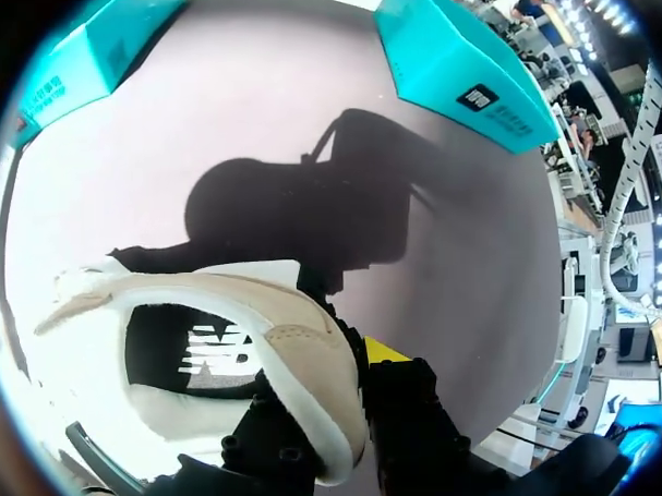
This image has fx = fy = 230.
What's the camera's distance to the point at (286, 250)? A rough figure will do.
20 centimeters
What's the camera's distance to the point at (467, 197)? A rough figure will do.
29 centimeters
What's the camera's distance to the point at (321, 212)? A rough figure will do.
22 centimeters
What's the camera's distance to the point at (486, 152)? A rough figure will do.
33 centimeters
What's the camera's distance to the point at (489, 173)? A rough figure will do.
32 centimeters
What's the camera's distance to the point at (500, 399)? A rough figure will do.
30 centimeters
